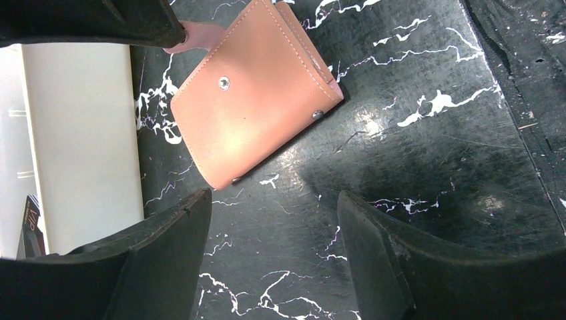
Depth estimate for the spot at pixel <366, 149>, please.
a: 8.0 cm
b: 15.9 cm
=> b
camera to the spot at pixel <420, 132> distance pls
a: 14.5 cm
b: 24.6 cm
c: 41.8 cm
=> a
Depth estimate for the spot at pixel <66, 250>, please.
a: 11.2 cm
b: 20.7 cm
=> b
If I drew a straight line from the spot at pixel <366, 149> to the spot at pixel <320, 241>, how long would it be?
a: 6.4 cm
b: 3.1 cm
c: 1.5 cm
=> a
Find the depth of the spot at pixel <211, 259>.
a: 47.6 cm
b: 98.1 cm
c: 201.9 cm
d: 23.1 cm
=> d
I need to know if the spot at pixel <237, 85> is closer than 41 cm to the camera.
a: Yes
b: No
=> a
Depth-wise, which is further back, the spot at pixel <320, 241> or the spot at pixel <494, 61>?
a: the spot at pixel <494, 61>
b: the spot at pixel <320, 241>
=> b
